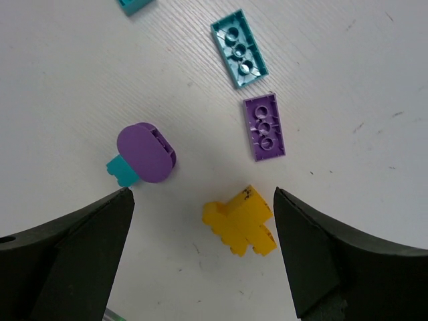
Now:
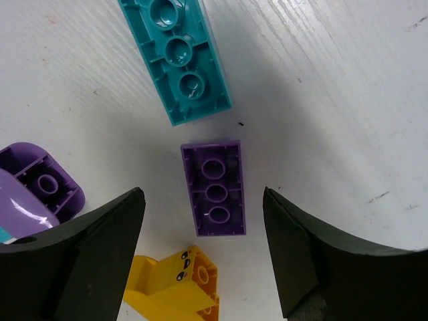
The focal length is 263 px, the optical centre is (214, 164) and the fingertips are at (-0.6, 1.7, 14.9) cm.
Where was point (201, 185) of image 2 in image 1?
[255, 124]
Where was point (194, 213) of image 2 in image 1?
[252, 146]
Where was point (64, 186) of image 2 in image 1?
[166, 148]
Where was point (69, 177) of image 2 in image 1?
[168, 144]
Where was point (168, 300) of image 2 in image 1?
[241, 217]
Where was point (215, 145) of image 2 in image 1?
[262, 96]
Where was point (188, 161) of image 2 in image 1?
[248, 108]
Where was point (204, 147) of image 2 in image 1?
[256, 98]
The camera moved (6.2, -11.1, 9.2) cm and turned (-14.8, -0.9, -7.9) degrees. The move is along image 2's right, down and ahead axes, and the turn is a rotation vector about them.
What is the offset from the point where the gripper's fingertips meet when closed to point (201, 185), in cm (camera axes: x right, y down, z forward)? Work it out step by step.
Same point in image 1: (255, 124)
Lens distortion: small
With the camera's turn undone = (255, 124) rotated by (14.8, 0.9, 7.9) degrees = (273, 57)
Disparity in y = 57 − 185 = -128 px
Pixels from centre = 57 − 164 = -107 px
Depth = (focal length × move down − pixels from centre × move ahead) ÷ disparity = (263 × (-11.1) − (-107) × 9.2) ÷ (-128) = (-2919.3 − (-984.4)) ÷ (-128) = -1934.9 ÷ (-128) = 15.1 cm
Right of the camera = (x − centre x) × depth ÷ focal length = (201 − 214) × 15.1 ÷ 263 = -0.7 cm
Down from the camera = (y − centre y) × depth ÷ focal length = (185 − 164) × 15.1 ÷ 263 = 1.2 cm
Offset = (right, down, depth) − fingertips = (-0.7, 1.2, 15.1) − (-0.6, 1.7, 14.9) = (-0.1, -0.5, 0.2) cm
Would the fingertips close on that exact spot? maybe
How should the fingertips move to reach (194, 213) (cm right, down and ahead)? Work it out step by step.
Same point in image 1: (252, 146)
Lens distortion: small
With the camera's turn undone = (252, 146) rotated by (14.8, 0.9, 7.9) degrees = (265, 81)
Disparity in y = 81 − 213 = -132 px
Pixels from centre = 81 − 164 = -83 px
Depth = (focal length × move down − pixels from centre × move ahead) ÷ disparity = (263 × (-11.1) − (-83) × 9.2) ÷ (-132) = (-2919.3 − (-763.6)) ÷ (-132) = -2155.7 ÷ (-132) = 16.3 cm
Right of the camera = (x − centre x) × depth ÷ focal length = (194 − 214) × 16.3 ÷ 263 = -1.2 cm
Down from the camera = (y − centre y) × depth ÷ focal length = (213 − 164) × 16.3 ÷ 263 = 3.0 cm
Offset = (right, down, depth) − fingertips = (-1.2, 3.0, 16.3) − (-0.6, 1.7, 14.9) = (-0.6, 1.3, 1.4) cm
Would the fingertips close on that exact spot? no
